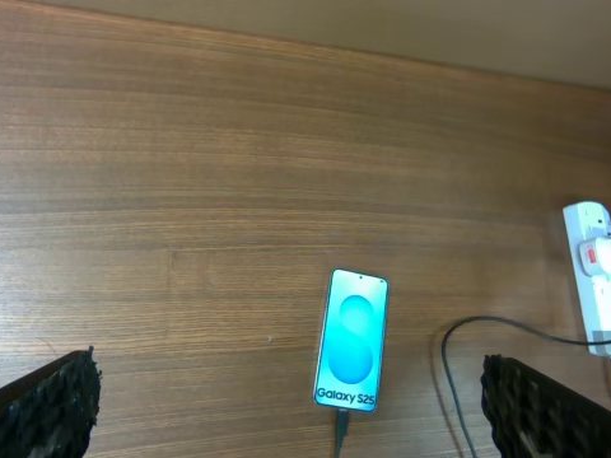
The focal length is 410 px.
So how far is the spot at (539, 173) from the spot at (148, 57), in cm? Around 55.1 centimetres.
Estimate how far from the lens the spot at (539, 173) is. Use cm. Around 60.1 centimetres.
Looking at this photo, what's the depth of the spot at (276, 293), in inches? Around 17.7 inches.
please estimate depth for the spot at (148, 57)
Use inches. Around 18.9 inches.
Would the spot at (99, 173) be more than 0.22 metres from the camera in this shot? Yes.
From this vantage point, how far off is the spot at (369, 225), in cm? Around 50.1 centimetres.
